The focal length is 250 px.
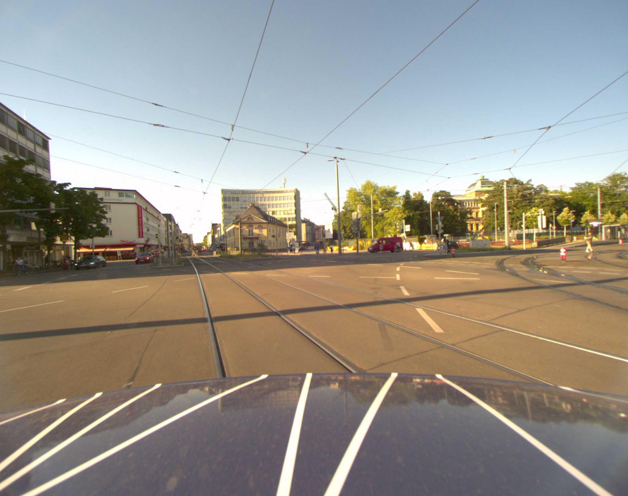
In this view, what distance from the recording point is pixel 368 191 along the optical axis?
80.0 m

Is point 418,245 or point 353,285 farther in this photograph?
point 418,245

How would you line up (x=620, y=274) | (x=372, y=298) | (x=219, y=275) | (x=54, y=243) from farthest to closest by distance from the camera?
1. (x=54, y=243)
2. (x=219, y=275)
3. (x=620, y=274)
4. (x=372, y=298)

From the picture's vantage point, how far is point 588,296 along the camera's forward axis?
22.7 feet

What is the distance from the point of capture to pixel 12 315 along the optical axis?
6743 millimetres

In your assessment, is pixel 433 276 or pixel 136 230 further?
pixel 136 230

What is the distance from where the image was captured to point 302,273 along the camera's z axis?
14.6m

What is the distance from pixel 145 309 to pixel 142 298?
6.55 ft

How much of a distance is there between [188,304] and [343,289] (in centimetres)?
519

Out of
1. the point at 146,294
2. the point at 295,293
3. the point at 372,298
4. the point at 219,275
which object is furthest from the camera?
the point at 219,275

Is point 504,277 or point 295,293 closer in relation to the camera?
point 295,293

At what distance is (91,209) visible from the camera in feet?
109

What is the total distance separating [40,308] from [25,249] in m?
37.9

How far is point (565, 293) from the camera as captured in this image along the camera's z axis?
745 cm

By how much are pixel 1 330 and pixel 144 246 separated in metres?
69.7

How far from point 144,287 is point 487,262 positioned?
809 inches

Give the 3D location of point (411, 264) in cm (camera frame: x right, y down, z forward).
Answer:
(701, 115, 1827)

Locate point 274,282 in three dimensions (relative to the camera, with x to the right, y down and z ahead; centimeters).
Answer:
(-185, 158, 1153)

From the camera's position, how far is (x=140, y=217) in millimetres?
57900

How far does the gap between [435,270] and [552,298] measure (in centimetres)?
671

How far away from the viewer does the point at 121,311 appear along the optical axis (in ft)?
22.2

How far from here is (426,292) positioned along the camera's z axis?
816 cm

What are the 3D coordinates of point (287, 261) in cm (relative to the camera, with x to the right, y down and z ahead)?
(-260, 131, 2445)
